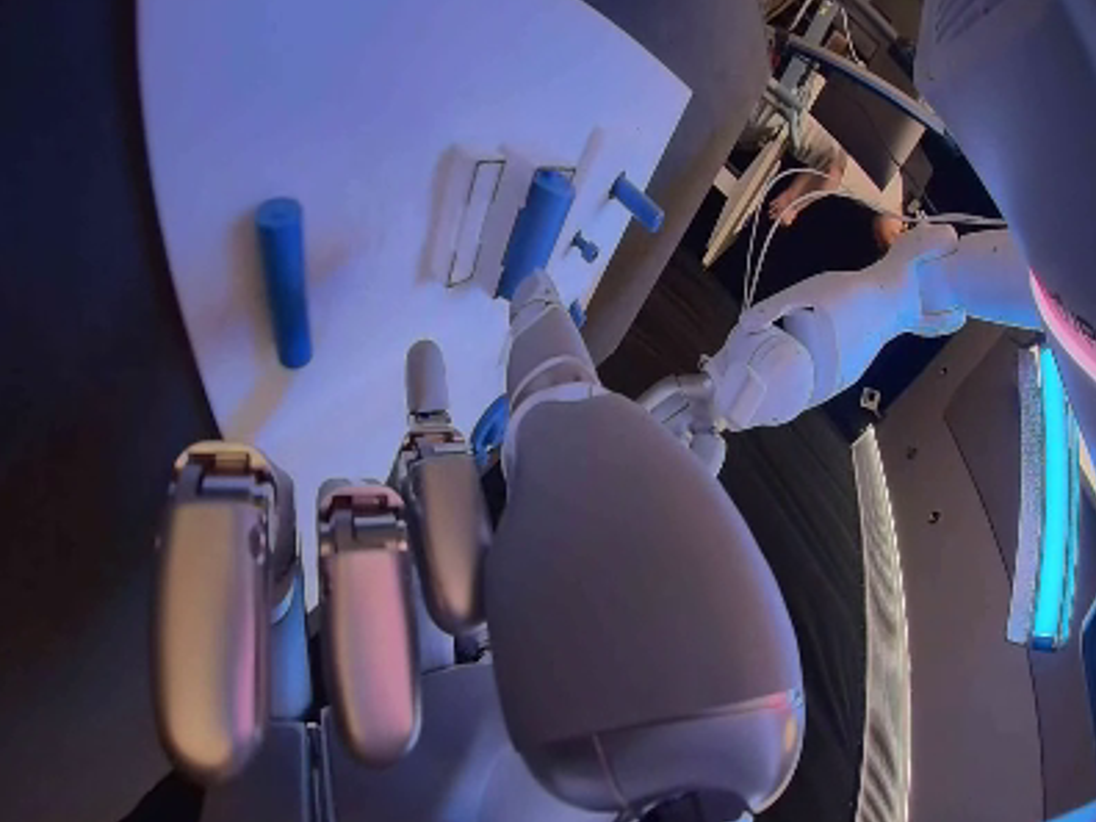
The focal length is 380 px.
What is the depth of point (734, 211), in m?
1.303
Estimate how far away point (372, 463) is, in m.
0.240
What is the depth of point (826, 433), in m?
1.606
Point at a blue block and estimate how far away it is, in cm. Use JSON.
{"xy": [278, 220], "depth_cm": 8.6}
